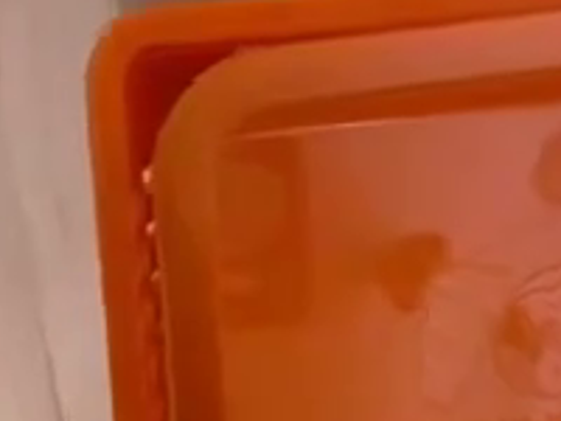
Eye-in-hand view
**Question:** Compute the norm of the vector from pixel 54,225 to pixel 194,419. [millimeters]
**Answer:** About 254mm.

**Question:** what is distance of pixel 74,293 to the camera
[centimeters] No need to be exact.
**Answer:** About 32cm.

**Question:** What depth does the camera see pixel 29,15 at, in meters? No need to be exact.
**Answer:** About 0.31m.

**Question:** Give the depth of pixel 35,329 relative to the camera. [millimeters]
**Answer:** About 320mm.

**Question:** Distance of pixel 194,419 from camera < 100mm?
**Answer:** Yes.

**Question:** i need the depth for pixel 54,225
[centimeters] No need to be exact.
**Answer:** About 32cm.

